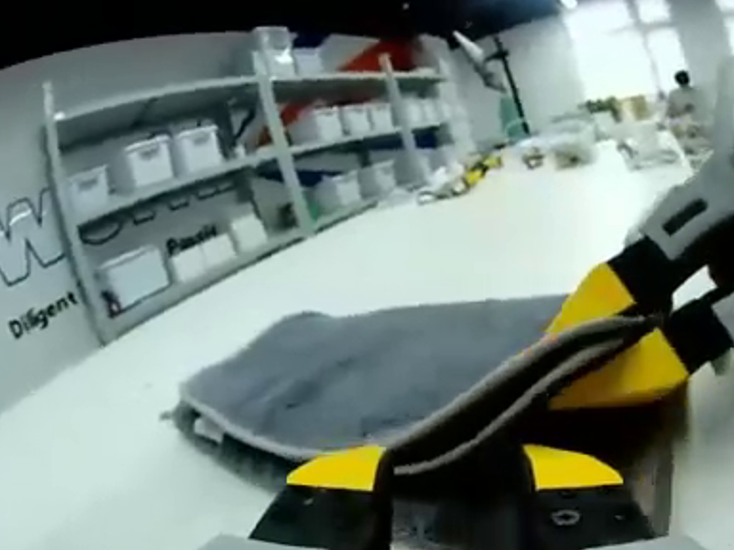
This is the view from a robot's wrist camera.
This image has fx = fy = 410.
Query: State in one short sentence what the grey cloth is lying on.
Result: The grey cloth is lying on a white table.
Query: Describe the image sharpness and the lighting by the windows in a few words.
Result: Blurry, with overexposed windows.
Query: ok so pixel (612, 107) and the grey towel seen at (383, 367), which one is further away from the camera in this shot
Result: Pixel (612, 107)
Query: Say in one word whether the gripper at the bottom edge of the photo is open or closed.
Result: Open
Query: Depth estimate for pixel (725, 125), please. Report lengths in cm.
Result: 77.0 cm
